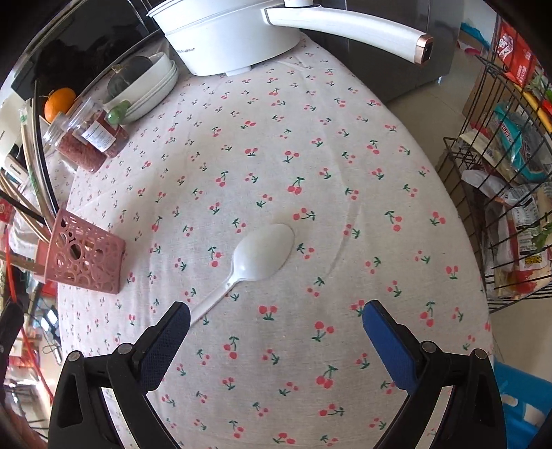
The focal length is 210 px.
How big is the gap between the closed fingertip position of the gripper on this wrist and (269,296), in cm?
2.8

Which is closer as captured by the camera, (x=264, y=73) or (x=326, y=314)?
(x=326, y=314)

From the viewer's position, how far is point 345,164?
0.571ft

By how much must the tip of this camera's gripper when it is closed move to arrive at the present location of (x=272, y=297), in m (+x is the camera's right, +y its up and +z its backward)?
(-0.005, -0.004, -0.026)

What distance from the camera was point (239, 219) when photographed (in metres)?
0.180

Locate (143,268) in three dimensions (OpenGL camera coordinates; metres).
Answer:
(-0.140, -0.027, -0.189)

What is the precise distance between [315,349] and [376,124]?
0.220 meters

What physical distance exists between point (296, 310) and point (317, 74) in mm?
293

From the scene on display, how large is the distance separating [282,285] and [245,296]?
0.030 metres

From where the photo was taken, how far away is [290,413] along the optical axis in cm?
12.2

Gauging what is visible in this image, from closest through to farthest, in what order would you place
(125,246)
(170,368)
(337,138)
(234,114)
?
1. (170,368)
2. (337,138)
3. (125,246)
4. (234,114)

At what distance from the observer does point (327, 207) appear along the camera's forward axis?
6.54 inches

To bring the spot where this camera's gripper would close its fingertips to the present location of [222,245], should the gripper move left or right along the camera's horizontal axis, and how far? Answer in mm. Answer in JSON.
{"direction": "left", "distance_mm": 48}

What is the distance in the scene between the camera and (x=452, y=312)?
0.116 metres

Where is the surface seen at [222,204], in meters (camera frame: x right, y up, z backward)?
(-0.051, 0.035, -0.189)

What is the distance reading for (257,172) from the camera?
191 millimetres

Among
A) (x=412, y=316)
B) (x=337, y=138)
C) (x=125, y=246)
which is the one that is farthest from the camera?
(x=125, y=246)

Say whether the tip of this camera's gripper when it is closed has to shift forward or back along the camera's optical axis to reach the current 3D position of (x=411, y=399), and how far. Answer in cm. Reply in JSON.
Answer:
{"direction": "back", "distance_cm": 8.7}

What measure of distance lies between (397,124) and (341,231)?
14.4cm

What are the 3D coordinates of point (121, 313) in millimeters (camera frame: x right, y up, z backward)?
(-173, -78, -181)

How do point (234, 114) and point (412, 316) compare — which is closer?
point (412, 316)

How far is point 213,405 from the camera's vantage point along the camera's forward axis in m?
0.135

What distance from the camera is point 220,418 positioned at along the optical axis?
130 mm

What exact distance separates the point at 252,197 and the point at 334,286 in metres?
0.103

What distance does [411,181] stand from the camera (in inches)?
6.06

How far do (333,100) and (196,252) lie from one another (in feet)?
0.734

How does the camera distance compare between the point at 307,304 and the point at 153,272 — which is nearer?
the point at 307,304
